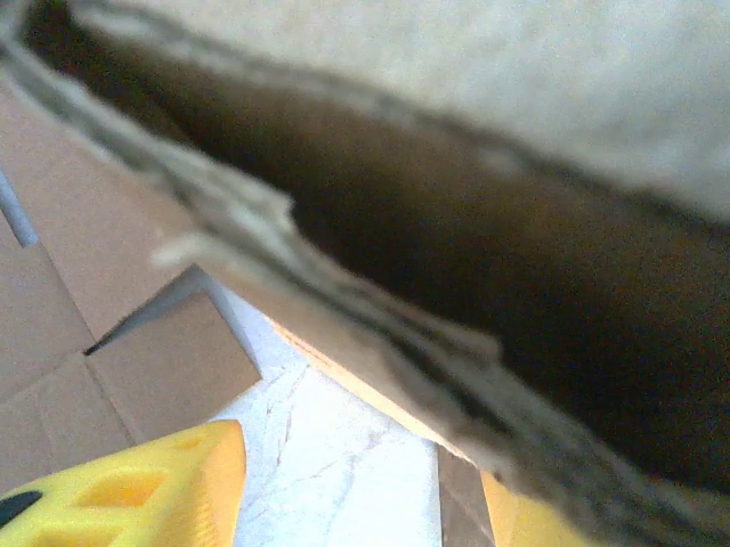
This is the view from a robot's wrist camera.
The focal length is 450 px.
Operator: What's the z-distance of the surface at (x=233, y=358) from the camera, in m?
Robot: Around 0.17 m.
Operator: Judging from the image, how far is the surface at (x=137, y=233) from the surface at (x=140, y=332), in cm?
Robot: Around 4 cm.
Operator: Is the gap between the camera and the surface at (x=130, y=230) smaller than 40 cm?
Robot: Yes.
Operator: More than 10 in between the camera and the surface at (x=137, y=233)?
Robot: No.
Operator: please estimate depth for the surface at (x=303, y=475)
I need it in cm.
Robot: Around 16 cm.
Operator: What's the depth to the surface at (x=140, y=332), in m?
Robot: Around 0.17 m.
